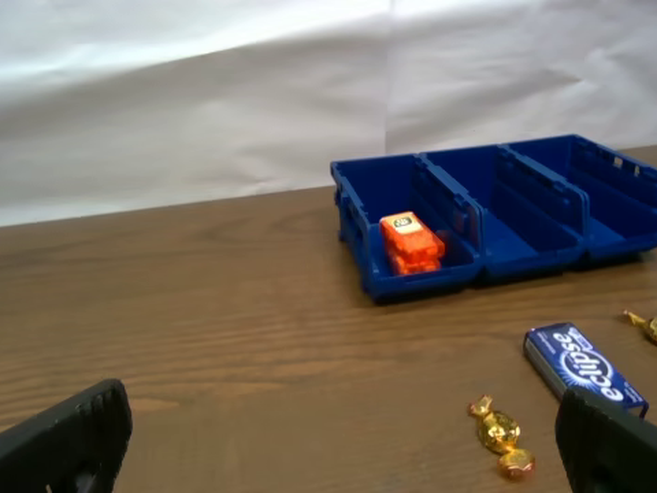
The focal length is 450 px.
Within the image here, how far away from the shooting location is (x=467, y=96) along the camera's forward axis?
1.974ft

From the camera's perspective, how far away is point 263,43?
1.720 feet

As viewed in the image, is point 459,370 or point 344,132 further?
point 344,132

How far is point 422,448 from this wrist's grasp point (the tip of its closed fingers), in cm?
20.5

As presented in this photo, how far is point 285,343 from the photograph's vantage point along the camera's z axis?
0.36m

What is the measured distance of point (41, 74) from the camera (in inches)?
19.85

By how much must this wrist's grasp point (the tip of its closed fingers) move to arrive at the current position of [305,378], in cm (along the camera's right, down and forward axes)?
(-1.8, 6.2, 23.1)

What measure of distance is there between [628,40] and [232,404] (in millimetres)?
690

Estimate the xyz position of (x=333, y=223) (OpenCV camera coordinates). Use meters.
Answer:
(0.006, -0.027, 0.534)

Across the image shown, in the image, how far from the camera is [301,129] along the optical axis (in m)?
0.58

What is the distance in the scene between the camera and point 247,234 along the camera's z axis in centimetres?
52.5

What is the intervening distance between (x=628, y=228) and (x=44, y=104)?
2.170ft

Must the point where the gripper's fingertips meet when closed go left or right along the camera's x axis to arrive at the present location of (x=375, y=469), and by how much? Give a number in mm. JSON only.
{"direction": "right", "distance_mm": 27}

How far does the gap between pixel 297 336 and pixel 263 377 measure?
5.0 cm

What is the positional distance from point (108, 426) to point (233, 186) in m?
0.54

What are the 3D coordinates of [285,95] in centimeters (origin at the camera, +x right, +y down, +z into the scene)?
(-5.4, -19.0, 55.9)

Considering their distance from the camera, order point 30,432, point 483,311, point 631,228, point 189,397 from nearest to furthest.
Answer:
point 30,432, point 189,397, point 483,311, point 631,228

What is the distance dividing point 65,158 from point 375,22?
41.8 centimetres

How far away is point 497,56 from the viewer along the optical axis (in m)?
0.58

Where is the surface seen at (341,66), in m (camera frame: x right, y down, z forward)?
(0.017, -0.224, 0.552)

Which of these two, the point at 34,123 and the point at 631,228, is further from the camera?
the point at 34,123

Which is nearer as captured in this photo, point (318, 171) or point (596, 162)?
point (596, 162)

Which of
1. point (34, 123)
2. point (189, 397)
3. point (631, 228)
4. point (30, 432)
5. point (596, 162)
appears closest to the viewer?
point (30, 432)

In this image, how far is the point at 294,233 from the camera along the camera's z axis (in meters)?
0.52

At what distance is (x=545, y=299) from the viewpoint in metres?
0.39

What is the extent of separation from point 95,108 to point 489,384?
521mm

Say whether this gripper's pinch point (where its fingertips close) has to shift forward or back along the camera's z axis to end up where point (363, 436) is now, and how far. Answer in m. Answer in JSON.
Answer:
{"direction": "forward", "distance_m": 0.186}
